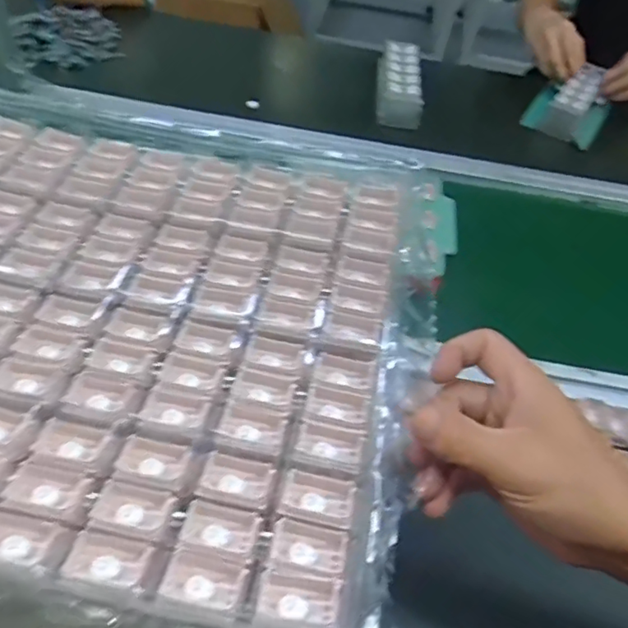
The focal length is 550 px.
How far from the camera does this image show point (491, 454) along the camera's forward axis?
0.895 ft

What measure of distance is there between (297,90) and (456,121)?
419mm

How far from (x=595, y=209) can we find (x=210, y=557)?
73.9 centimetres

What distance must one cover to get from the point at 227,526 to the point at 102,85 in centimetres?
79.2

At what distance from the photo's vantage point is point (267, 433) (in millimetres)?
295

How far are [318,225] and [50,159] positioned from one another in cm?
21.4

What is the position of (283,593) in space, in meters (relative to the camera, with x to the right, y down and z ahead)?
(-0.013, 0.122, 0.243)

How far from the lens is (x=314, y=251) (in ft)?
1.244

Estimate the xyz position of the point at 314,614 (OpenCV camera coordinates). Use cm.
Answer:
(0.0, 12.8, 23.5)

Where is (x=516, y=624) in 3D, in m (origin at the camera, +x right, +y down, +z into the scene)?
(0.149, 0.227, 0.406)

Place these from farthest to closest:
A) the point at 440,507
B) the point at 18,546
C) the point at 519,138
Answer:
the point at 519,138
the point at 440,507
the point at 18,546

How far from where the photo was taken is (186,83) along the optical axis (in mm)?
1127

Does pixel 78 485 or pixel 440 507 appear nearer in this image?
pixel 78 485

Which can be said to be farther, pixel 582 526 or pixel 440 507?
pixel 440 507

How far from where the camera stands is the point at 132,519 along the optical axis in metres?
0.260

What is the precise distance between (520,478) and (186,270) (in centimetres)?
23.6

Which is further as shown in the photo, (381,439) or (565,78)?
(565,78)

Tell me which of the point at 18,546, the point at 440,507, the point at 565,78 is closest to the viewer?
the point at 18,546

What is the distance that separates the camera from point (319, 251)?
37.9 centimetres

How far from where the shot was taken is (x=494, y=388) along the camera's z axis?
1.019 feet

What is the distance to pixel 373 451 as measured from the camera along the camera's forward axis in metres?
0.293

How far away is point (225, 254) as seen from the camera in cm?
37.5

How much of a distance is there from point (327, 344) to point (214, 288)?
83 mm
